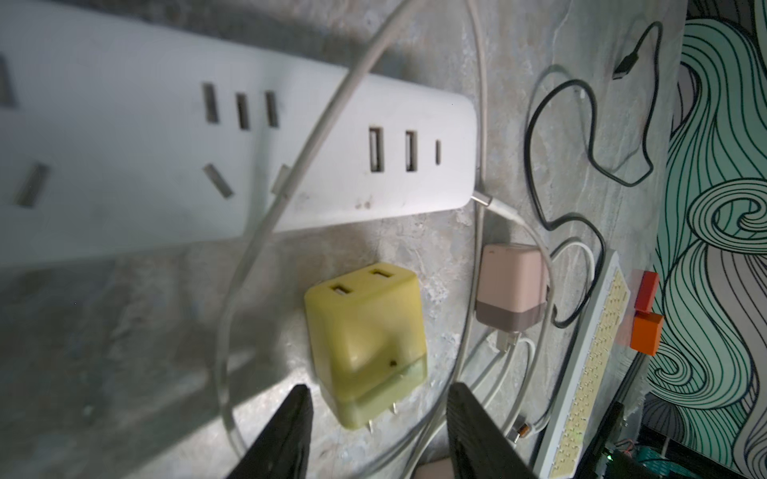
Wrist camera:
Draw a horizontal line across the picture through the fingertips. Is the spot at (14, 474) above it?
nope

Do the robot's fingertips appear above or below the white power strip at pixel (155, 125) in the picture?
below

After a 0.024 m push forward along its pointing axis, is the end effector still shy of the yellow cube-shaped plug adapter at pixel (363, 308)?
nope

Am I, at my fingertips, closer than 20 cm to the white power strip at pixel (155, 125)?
yep

